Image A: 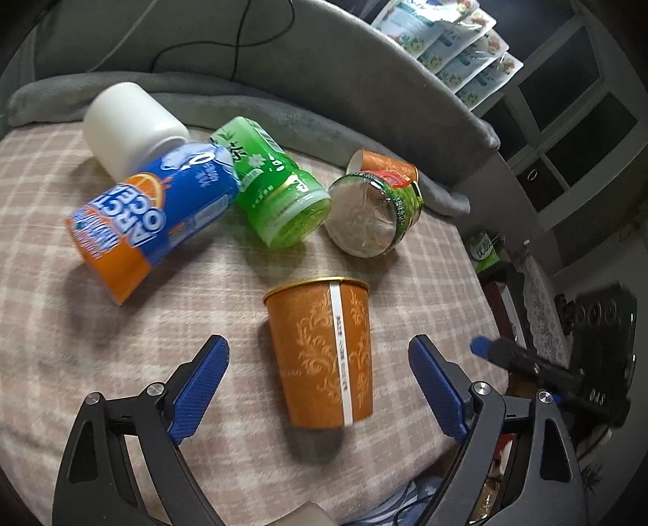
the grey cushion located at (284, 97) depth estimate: 10.5 inches.
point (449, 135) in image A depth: 13.7 inches.
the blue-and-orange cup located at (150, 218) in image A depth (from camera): 4.4 inches.
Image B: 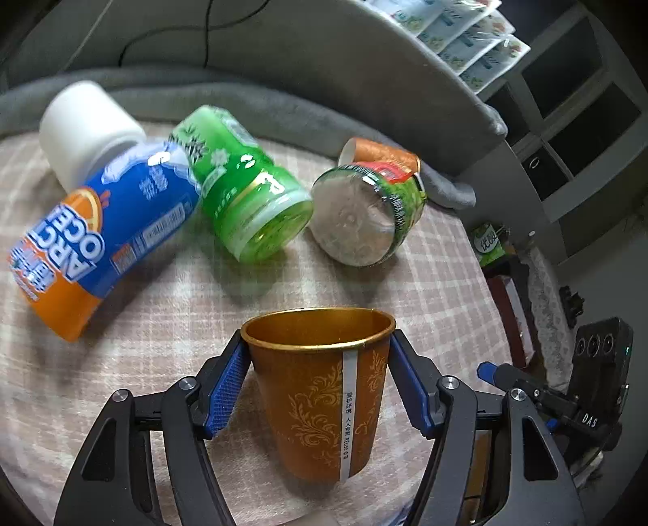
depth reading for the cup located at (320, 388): 3.2 inches.
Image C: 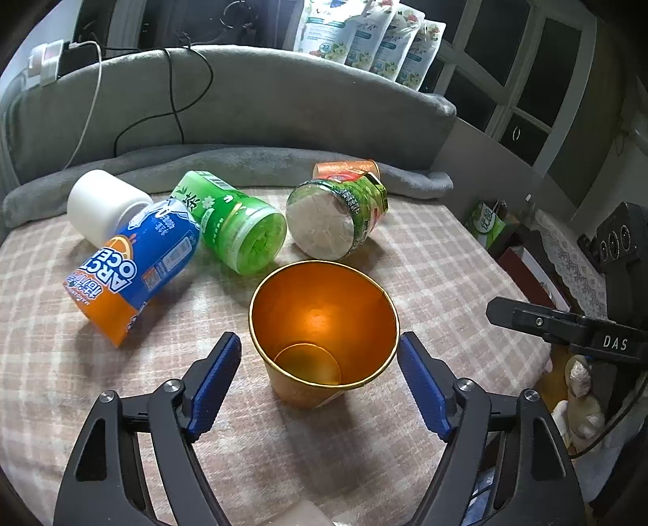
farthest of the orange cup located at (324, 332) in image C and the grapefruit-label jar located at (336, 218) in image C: The grapefruit-label jar.
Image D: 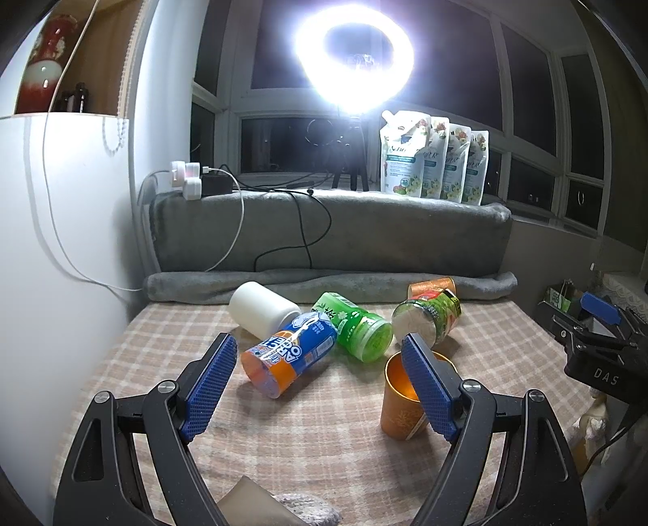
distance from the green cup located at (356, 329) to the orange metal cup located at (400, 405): 5.3 inches.
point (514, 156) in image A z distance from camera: 51.8 inches.
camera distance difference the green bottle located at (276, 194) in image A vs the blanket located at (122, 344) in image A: 2.1 inches.
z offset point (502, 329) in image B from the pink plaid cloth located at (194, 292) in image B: 7.3 inches.
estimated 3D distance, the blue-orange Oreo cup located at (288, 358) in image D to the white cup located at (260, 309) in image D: 3.8 inches.
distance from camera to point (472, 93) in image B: 10.1 inches.
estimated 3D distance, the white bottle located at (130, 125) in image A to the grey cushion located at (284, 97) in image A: 8.4 inches.
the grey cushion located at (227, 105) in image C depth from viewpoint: 10.4 inches.
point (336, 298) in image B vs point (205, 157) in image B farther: Point (336, 298) in image B.
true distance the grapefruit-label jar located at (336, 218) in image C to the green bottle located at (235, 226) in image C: 3.4 inches.
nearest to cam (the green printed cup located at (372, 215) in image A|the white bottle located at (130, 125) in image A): The white bottle.
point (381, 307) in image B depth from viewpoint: 8.8 inches.
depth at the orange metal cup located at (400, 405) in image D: 7.2 inches.
